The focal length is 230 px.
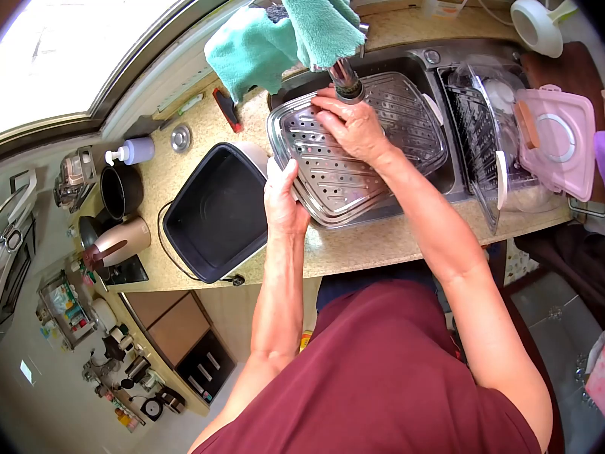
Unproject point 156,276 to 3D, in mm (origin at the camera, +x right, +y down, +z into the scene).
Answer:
(-637, 213, 861)

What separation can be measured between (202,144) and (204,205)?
173 millimetres

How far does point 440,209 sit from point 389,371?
0.22m

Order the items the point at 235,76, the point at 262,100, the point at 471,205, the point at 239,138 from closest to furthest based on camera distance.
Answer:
the point at 235,76, the point at 471,205, the point at 262,100, the point at 239,138

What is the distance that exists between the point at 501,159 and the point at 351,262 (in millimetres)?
427

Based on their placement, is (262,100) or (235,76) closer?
(235,76)

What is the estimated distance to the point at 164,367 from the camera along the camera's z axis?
1.45m

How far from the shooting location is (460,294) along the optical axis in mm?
259

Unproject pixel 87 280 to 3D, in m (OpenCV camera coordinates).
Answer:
(-1.776, 0.417, 1.266)

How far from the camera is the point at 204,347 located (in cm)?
189.5

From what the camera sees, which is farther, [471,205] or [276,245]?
[471,205]

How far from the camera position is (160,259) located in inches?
31.72

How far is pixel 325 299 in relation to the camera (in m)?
0.65

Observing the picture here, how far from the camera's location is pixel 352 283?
630 millimetres

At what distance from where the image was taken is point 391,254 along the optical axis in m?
0.53

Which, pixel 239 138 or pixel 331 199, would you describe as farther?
pixel 239 138

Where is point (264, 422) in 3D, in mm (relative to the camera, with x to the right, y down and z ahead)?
(-42, 212, 185)

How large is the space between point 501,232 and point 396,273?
0.997 ft

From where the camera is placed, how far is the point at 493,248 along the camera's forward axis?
3.670 feet

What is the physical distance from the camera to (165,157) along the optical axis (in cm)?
62.7

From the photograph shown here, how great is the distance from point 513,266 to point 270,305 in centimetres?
158.9

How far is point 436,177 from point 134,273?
2.64 metres

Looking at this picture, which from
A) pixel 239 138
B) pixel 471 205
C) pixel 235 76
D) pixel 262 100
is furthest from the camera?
pixel 239 138
